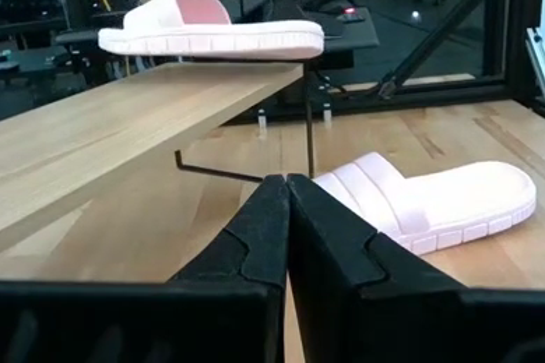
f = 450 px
How far ahead of the fingertips, along the gripper's axis, is the pale pink slide located at <211, 25>? About 0.357 m
Gripper needs to go left or right to reach the pale pink slide located at <211, 25>? Left
